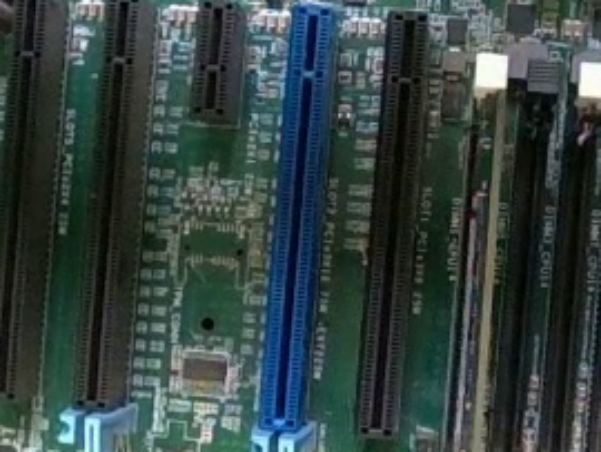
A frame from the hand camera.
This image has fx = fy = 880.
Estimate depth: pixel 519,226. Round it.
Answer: Looks like 0.18 meters.
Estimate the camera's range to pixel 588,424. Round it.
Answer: Roughly 0.18 meters from the viewpoint.
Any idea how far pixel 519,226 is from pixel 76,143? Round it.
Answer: ~0.10 meters
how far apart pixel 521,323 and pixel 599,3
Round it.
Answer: Looks like 0.07 meters.
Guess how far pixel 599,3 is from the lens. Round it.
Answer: Roughly 0.19 meters from the viewpoint.
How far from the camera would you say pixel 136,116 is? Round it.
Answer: Somewhere near 0.20 meters.
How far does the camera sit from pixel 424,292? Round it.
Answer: 0.19 meters.
